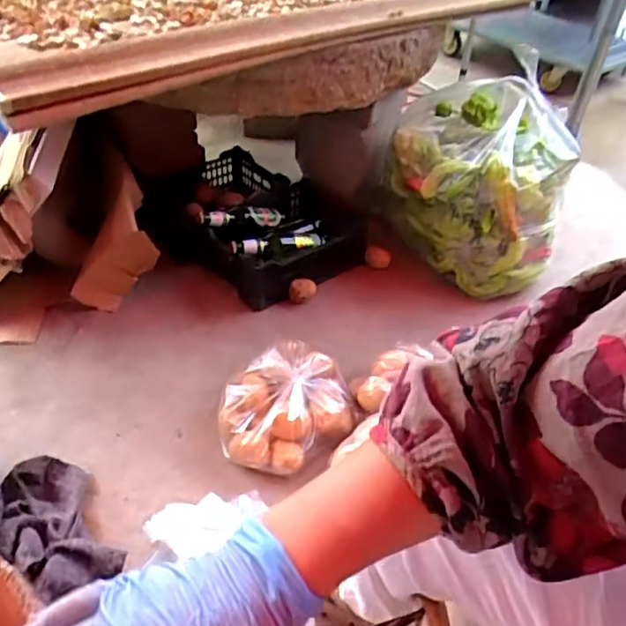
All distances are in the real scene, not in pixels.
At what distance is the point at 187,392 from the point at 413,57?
29.35 inches

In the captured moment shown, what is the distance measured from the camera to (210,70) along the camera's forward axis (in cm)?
94.3

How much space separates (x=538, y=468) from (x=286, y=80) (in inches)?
32.74

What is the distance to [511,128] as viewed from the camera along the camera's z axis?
3.907ft

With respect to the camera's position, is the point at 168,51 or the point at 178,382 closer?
the point at 168,51

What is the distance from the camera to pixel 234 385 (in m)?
1.026

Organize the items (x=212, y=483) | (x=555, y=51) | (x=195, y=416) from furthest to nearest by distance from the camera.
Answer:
(x=555, y=51) > (x=195, y=416) > (x=212, y=483)

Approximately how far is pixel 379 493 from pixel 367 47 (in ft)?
2.898

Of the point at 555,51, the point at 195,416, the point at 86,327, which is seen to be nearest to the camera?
the point at 195,416

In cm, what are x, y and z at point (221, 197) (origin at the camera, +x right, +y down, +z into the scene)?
(-20.9, -26.3, 136.3)

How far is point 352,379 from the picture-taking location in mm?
1086

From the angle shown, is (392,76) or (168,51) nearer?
(168,51)

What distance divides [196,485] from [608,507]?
0.727m

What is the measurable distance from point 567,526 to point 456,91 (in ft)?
3.314

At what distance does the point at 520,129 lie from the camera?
119.6cm

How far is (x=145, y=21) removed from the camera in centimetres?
107.0

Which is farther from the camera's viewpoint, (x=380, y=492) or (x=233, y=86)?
(x=233, y=86)

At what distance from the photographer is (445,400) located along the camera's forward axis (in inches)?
14.58

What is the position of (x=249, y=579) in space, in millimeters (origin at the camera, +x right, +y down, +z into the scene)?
(-32, 134, 300)

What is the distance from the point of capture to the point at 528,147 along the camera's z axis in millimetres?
1172

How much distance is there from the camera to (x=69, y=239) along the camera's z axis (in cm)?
121.9

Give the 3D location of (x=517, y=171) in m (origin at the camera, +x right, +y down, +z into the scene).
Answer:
(0.395, -0.274, 1.154)

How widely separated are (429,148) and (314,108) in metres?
0.235
